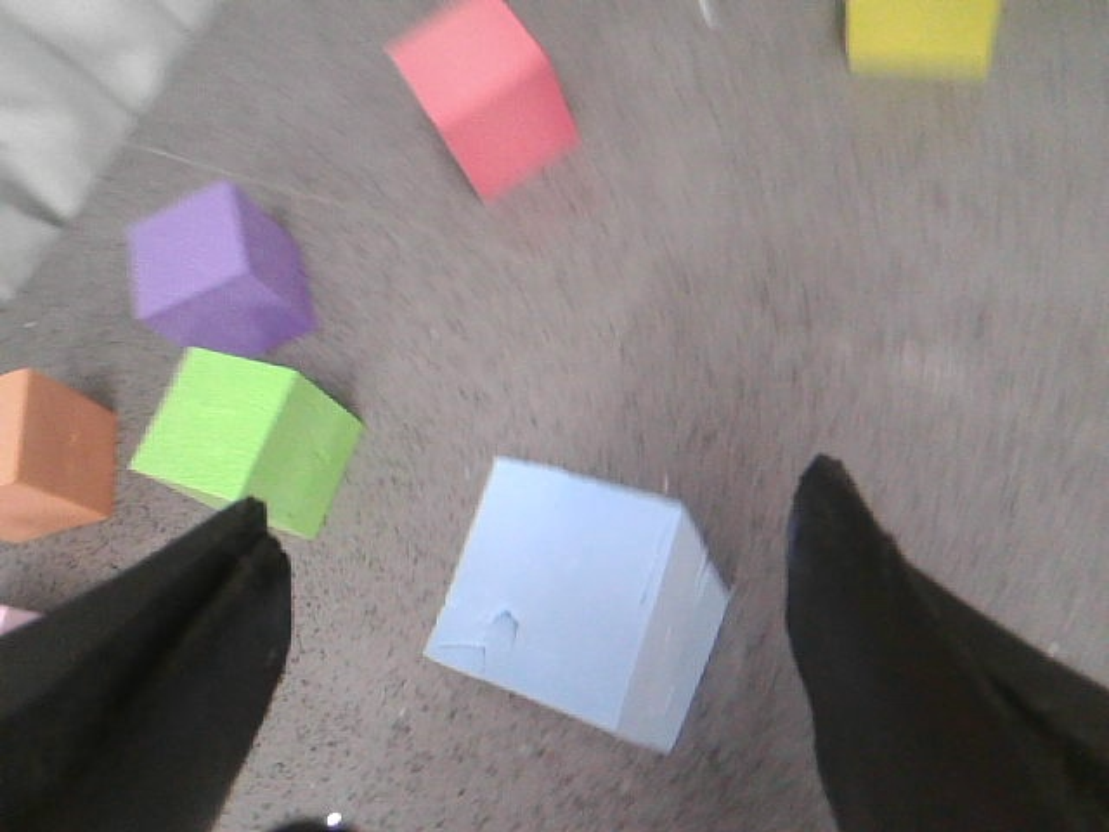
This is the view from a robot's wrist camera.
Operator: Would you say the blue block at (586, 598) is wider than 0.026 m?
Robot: yep
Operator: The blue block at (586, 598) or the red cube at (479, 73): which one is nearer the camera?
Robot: The closer one is the blue block.
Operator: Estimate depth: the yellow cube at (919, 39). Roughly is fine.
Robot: About 39 cm.
